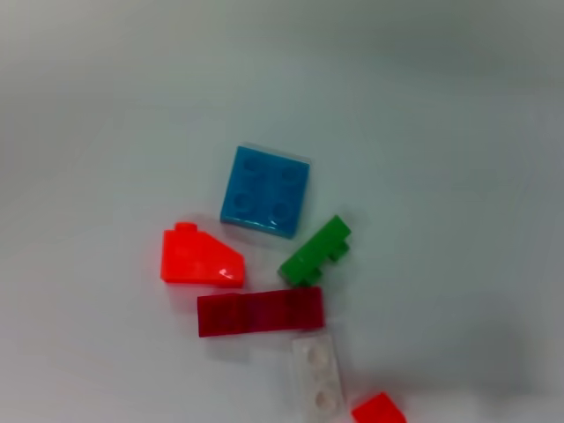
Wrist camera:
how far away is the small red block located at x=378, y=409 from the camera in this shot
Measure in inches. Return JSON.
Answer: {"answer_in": 8.0}
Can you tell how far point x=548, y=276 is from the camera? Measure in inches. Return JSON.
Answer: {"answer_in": 9.0}
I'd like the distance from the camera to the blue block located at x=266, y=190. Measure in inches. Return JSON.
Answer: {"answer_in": 8.5}
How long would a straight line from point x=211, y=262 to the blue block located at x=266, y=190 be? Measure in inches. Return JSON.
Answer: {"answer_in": 1.4}
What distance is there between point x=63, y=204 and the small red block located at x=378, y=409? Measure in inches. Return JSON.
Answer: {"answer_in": 5.8}
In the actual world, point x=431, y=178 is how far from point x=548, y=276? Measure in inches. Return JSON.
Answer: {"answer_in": 2.5}
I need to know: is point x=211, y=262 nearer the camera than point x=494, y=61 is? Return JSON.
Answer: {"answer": true}
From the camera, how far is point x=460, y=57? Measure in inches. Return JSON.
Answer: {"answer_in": 9.8}
